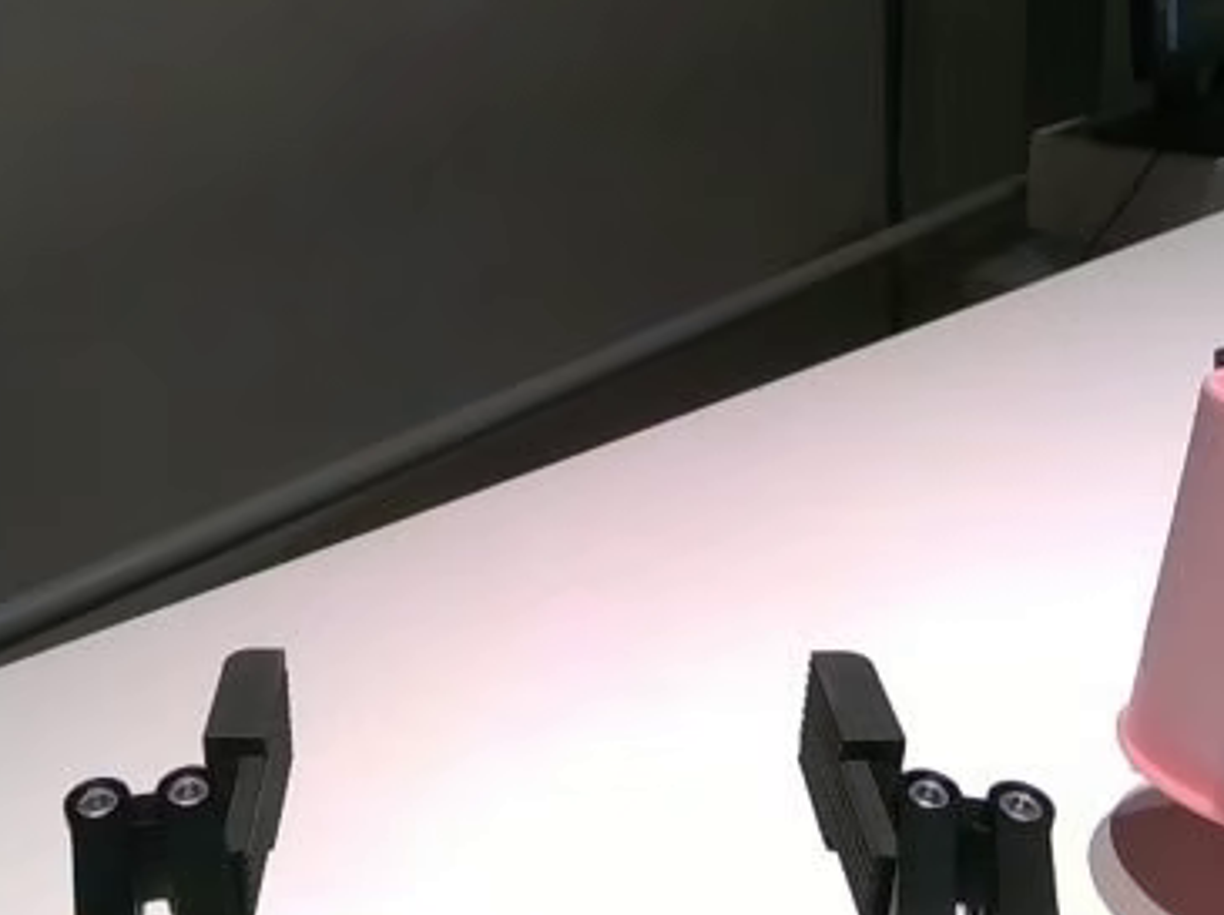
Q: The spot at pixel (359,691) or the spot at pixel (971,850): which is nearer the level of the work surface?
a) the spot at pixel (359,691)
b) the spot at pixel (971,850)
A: a
